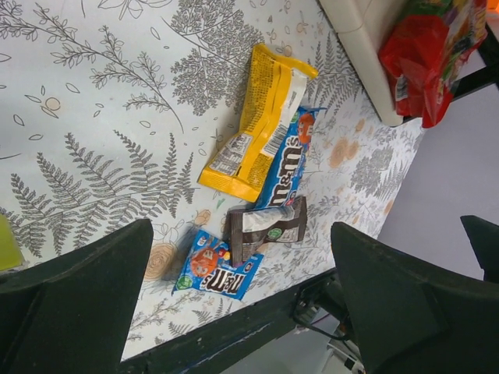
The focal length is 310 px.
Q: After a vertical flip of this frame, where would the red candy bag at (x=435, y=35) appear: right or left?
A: right
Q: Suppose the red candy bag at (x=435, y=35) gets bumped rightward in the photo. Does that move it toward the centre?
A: no
